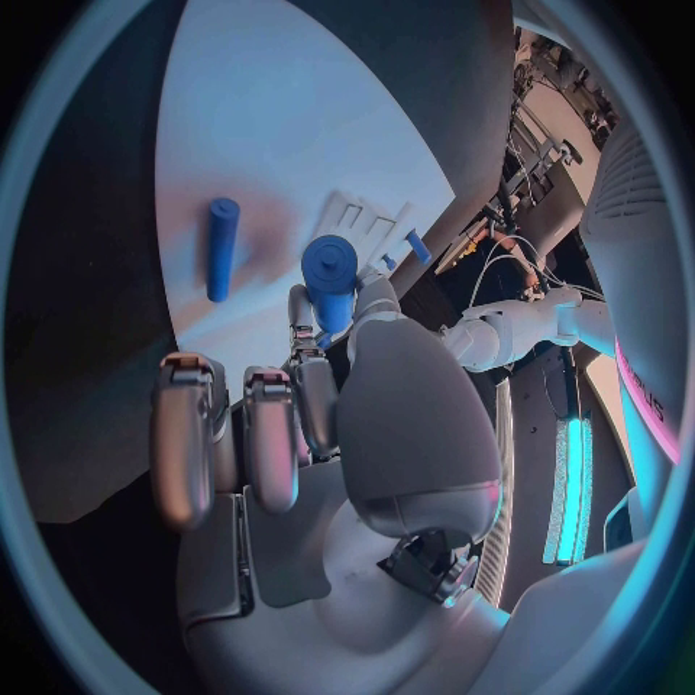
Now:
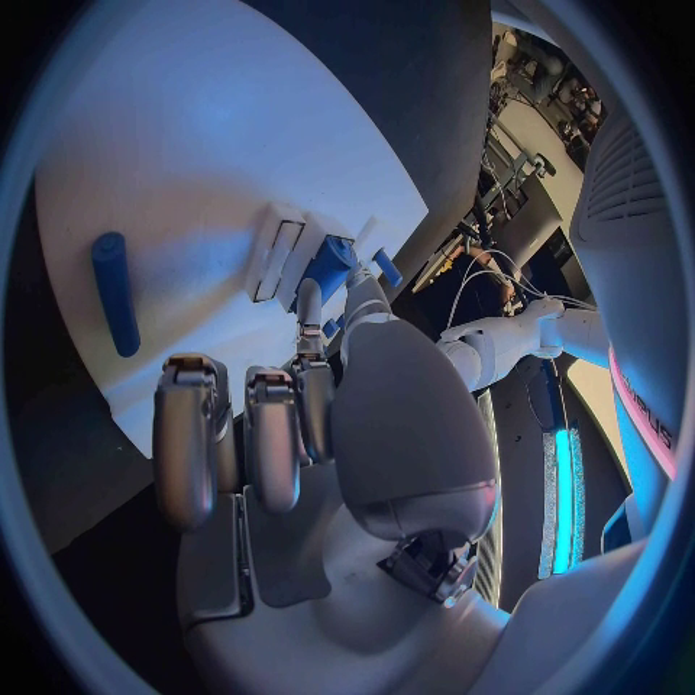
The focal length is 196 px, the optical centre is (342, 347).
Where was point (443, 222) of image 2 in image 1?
[469, 207]
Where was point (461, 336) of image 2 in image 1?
[481, 315]
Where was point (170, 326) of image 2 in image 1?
[246, 283]
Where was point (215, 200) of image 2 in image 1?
[301, 184]
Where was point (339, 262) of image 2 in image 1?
moved
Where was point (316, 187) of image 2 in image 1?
[370, 179]
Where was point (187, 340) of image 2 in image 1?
[255, 297]
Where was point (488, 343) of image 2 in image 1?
[507, 325]
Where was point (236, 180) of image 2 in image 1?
[318, 171]
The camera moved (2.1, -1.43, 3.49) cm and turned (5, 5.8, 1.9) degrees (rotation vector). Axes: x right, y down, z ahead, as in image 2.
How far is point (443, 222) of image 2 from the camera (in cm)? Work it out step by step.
In image 1: (469, 207)
Lens distortion: too large to triangulate
Depth ~ 40.9 cm
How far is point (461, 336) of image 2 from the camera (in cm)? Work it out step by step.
In image 1: (481, 315)
Lens distortion: too large to triangulate
Depth ~ 34.3 cm
